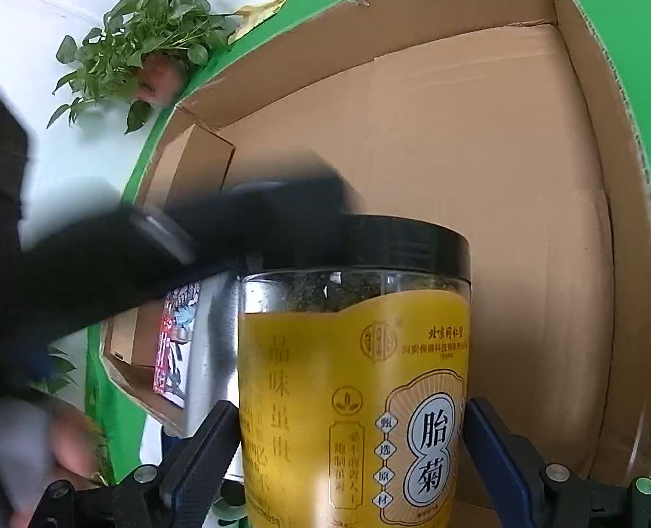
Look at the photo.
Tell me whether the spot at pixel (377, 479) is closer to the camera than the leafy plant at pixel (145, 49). yep
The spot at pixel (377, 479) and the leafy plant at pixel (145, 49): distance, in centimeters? 88.7 cm
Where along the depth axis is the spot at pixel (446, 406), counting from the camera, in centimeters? 8.5 cm
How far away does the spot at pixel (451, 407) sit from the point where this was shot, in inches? 3.4 in
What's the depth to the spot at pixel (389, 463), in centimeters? 7.7 cm
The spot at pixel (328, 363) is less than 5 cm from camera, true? nope
